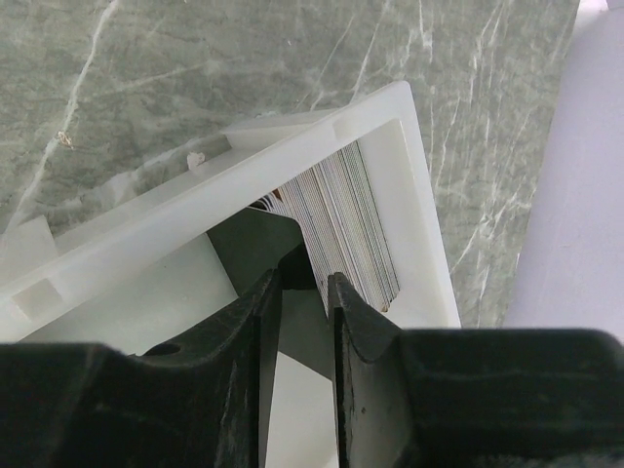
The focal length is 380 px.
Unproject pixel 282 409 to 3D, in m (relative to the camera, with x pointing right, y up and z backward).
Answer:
(-0.022, -0.106, -0.226)

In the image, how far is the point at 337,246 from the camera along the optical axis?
143 mm

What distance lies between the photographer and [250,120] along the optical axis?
18.1 centimetres

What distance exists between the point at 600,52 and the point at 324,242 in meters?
0.448

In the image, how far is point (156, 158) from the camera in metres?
0.161

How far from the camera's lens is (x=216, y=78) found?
0.170 m

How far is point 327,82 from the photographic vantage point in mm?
207

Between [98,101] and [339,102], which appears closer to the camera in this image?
[98,101]

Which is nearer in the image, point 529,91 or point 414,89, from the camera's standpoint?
point 414,89

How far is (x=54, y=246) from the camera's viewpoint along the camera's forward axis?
0.135 metres

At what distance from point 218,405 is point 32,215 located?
4.75 inches

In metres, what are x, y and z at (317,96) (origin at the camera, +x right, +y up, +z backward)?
(-0.001, 0.072, -0.205)

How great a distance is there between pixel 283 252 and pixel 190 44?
0.098 meters

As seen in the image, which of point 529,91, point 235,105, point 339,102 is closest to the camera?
point 235,105

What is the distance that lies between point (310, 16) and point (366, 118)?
0.348 feet

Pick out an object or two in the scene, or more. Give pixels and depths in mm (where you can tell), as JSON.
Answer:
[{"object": "credit cards", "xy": [353, 219], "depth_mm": 145}, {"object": "white tray", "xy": [390, 127]}]

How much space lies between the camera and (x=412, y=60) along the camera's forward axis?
0.244 meters

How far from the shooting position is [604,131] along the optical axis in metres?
0.393
